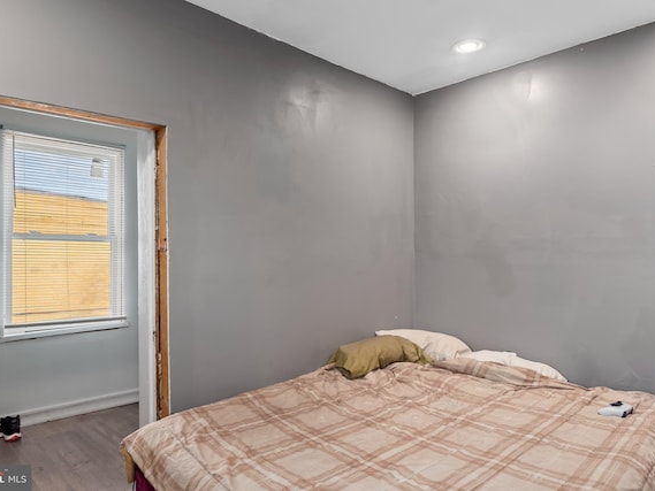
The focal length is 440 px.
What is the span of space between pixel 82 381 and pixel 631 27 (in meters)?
4.76

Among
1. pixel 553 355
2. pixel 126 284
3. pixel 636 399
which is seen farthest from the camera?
pixel 126 284

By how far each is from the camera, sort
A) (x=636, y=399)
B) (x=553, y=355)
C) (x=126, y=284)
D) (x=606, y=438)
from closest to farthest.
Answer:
(x=606, y=438)
(x=636, y=399)
(x=553, y=355)
(x=126, y=284)

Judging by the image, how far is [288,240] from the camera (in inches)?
106

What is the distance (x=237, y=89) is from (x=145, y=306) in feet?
4.20

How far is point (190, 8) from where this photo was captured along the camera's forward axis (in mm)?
2219

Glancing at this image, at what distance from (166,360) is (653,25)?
3.15m

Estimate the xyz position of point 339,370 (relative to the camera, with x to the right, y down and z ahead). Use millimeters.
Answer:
(71, 788, 2752)

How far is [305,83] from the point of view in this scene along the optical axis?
280 centimetres

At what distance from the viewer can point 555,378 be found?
2.59 metres

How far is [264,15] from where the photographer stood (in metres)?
2.34

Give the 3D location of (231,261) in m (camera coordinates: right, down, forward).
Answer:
(-0.53, 0.09, 2.40)

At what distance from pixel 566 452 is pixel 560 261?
1341mm

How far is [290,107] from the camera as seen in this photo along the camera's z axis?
8.91 ft

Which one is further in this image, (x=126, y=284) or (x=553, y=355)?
(x=126, y=284)

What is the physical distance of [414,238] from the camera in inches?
140

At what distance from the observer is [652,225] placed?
2.43 m

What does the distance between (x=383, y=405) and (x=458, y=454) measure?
57 centimetres

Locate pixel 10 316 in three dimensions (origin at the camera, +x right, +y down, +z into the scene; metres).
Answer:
(-2.62, 0.59, 3.58)

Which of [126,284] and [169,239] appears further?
[126,284]

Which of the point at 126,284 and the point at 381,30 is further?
the point at 126,284

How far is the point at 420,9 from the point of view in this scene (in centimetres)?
229

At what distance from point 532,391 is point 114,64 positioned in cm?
272
